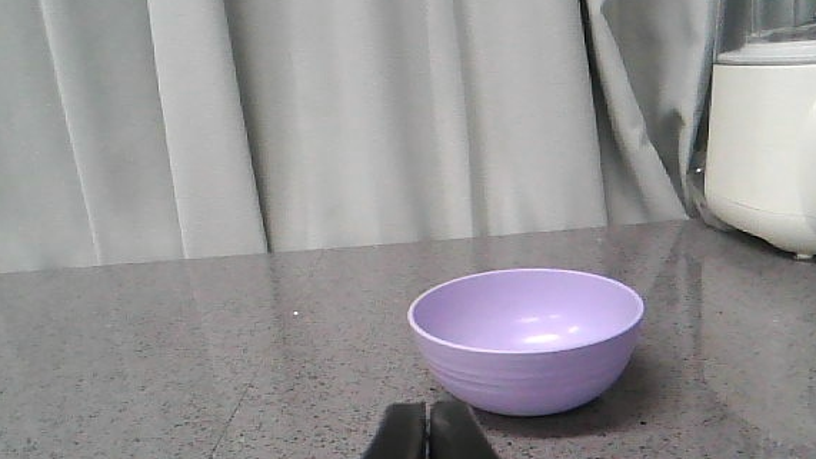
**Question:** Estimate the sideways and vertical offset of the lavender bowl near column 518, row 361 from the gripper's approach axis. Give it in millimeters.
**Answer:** Right 45 millimeters and down 93 millimeters

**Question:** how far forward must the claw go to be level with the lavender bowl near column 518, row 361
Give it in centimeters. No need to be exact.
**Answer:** Approximately 21 centimeters

